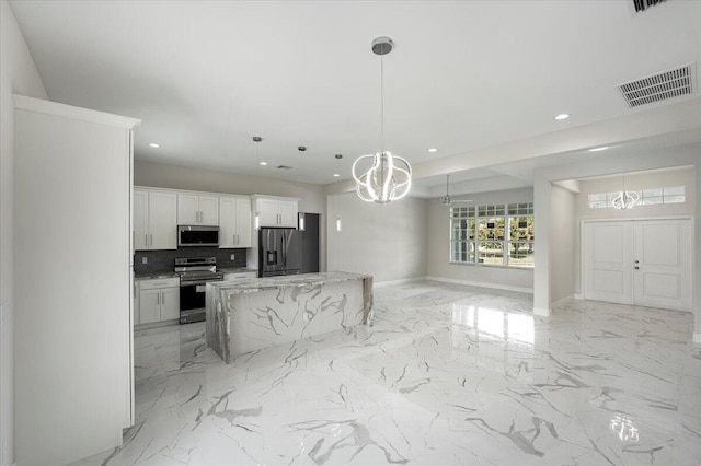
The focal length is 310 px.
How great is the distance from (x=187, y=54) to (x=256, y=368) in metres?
3.12

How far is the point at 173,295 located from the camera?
5.16 m

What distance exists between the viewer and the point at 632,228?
6477mm

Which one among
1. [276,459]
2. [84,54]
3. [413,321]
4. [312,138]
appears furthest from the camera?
[413,321]

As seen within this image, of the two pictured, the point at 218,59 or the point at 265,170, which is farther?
the point at 265,170

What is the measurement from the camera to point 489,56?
2395 millimetres

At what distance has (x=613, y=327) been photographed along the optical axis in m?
4.97

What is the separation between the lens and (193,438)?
2256 millimetres

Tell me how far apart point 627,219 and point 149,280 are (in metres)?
9.32

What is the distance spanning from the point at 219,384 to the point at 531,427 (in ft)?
9.25

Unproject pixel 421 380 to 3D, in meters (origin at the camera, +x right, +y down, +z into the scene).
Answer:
(0.73, 1.52, 3.16)

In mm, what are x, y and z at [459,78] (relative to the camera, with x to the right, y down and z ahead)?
(972, -1382, 2723)

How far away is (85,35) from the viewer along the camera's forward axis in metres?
2.17

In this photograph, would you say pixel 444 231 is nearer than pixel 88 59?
No

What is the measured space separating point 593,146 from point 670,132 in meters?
0.67

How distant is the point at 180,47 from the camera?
7.52 ft

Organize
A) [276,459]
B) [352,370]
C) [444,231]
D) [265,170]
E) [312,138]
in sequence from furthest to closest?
[444,231] > [265,170] > [312,138] > [352,370] > [276,459]

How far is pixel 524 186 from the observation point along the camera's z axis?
26.1 feet

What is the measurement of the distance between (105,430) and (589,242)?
881cm

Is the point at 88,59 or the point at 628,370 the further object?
the point at 628,370

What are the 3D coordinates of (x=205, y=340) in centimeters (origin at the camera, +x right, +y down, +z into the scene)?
(-208, 154, 437)

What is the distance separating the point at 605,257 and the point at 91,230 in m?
8.87

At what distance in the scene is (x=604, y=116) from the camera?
11.7ft
